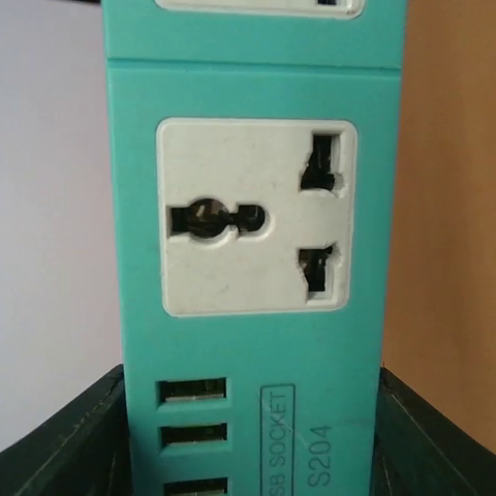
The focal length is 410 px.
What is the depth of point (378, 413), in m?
0.081
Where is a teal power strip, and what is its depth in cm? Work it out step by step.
Position in the image: (250, 403)
Edge pixels: (118, 248), (388, 248)
Span in the image = 388 − 118 = 270 px
Real span ≈ 4.9 cm
Depth = focal length × real span ÷ span in the image = 410 × 4.9 ÷ 270 = 7.4 cm
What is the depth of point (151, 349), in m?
0.075
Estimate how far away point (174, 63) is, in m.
0.066
